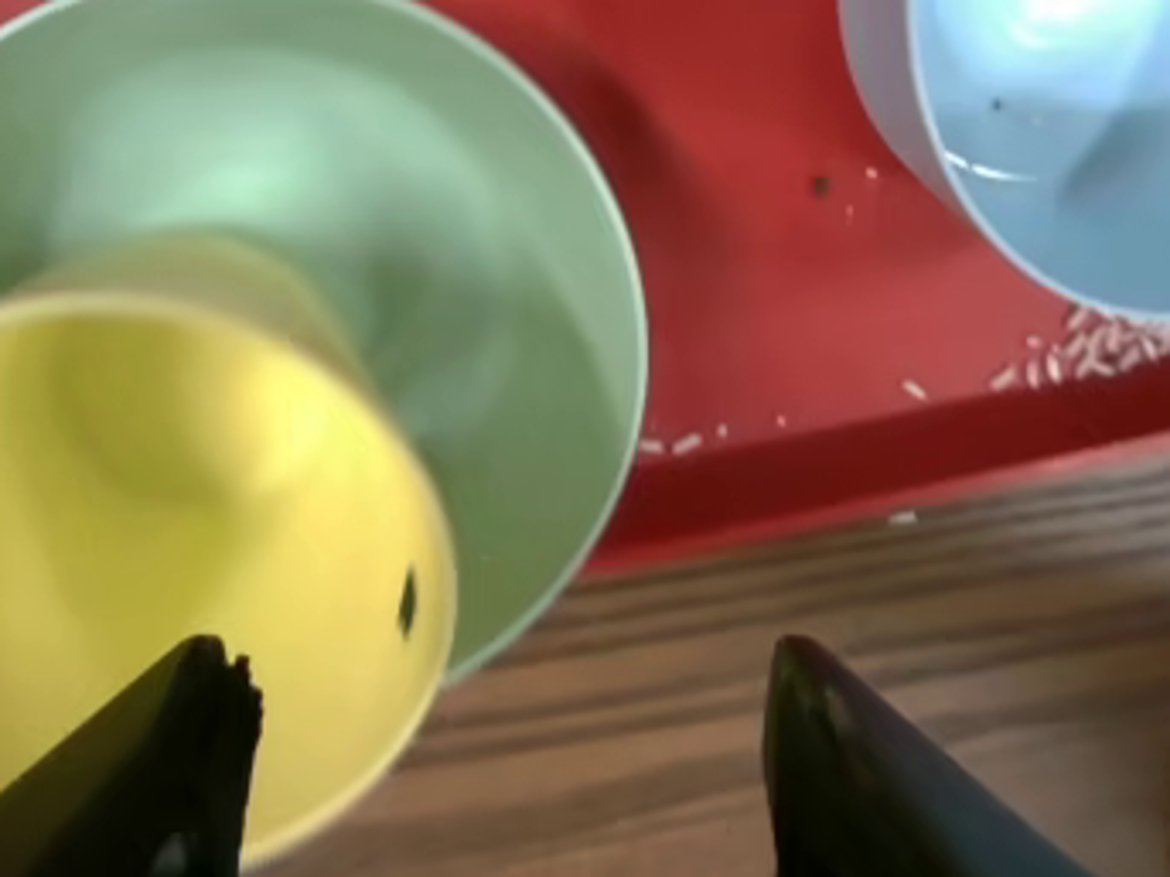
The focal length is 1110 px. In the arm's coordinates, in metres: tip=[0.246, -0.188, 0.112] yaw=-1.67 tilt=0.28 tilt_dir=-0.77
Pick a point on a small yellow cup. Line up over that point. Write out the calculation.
Small yellow cup: at (100, 557)
Where the gripper would land: (448, 524)
Offset right in the image ≈ -0.050 m
Offset up in the image ≈ -0.027 m
Image right, in the arm's axes = (cos(yaw), sin(yaw)) = (cos(-1.67), sin(-1.67)) = (-0.099, -0.995)
Image up, in the arm's axes = (-sin(yaw), cos(yaw)) = (0.995, -0.099)
Move = offset right · image right + offset up · image up = -0.050 · (-0.099, -0.995) + (-0.027) · (0.995, -0.099) = (-0.022, 0.052) m
Goal = tip + move = (0.246, -0.188) + (-0.022, 0.052) = (0.224, -0.136) m
Length of the move = √((-0.022)² + 0.052²) = 0.056 m
Already lined up (within 0.02 m)? 0.056 ≥ 0.02, so no
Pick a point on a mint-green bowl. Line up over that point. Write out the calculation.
Mint-green bowl: at (404, 199)
Where the gripper would land: (448, 524)
Offset right in the image ≈ 0.002 m
Offset up in the image ≈ 0.027 m
Image right, in the arm's axes = (cos(yaw), sin(yaw)) = (cos(-1.67), sin(-1.67)) = (-0.099, -0.995)
Image up, in the arm's axes = (-sin(yaw), cos(yaw)) = (0.995, -0.099)
Move = offset right · image right + offset up · image up = 0.002 · (-0.099, -0.995) + 0.027 · (0.995, -0.099) = (0.027, -0.005) m
Goal = tip + move = (0.246, -0.188) + (0.027, -0.005) = (0.273, -0.193) m
Length of the move = √(0.027² + (-0.005)²) = 0.027 m
Already lined up (within 0.02 m)? 0.027 ≥ 0.02, so no
